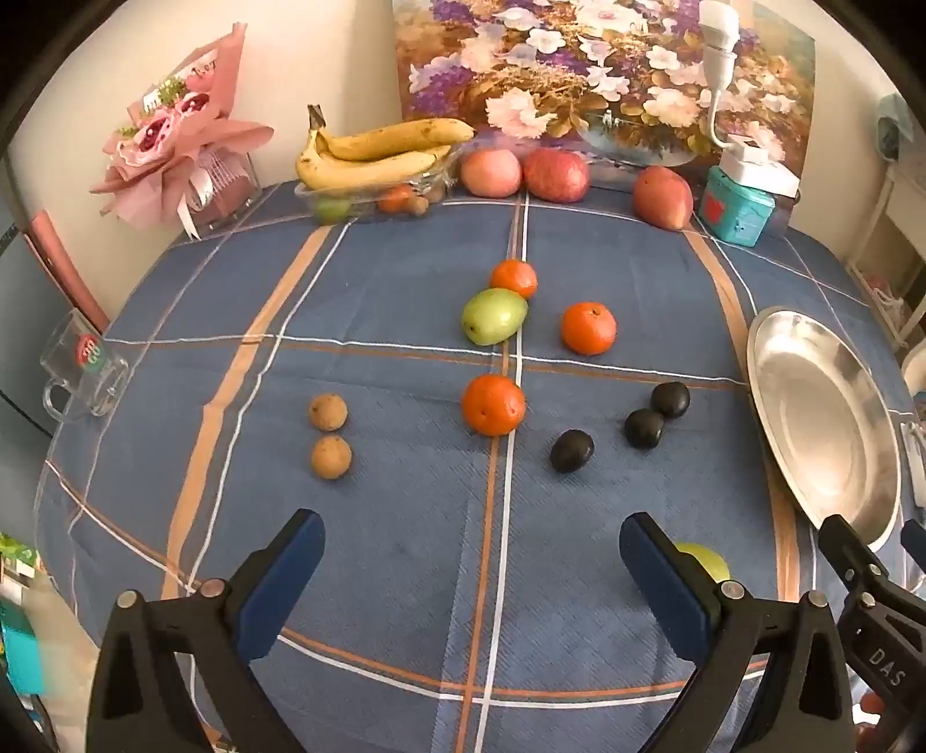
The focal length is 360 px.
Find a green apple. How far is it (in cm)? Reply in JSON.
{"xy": [496, 312], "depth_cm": 23.0}
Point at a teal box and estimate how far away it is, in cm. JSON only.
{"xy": [734, 210], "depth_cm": 28.9}
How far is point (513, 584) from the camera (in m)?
0.171
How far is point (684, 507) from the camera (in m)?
0.184
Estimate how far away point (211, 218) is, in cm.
41.6
